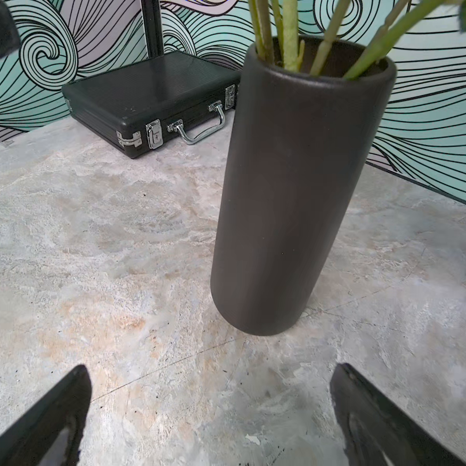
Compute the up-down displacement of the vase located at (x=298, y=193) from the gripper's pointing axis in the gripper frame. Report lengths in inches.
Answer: 1.6 inches up
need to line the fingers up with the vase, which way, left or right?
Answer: right
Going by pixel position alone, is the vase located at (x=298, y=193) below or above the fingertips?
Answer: above
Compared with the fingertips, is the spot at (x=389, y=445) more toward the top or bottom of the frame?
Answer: bottom
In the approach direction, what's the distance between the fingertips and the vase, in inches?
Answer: approx. 3.0 inches
